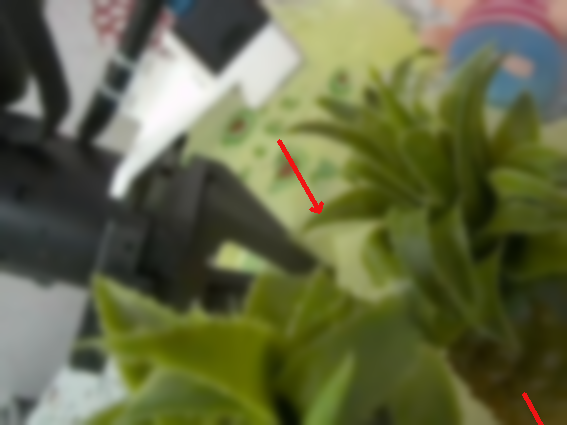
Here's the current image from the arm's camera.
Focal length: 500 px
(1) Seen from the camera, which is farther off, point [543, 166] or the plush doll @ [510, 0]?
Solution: plush doll @ [510, 0]
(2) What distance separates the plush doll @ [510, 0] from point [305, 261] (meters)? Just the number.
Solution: 0.261
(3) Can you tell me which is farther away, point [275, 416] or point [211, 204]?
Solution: point [211, 204]
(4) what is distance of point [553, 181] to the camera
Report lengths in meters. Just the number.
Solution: 0.166
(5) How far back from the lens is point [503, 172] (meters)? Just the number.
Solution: 0.170
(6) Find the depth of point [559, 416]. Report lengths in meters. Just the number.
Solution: 0.224
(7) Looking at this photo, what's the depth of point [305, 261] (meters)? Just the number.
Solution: 0.234
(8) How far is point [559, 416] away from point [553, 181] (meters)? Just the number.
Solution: 0.110
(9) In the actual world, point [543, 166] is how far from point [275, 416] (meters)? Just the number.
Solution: 0.135
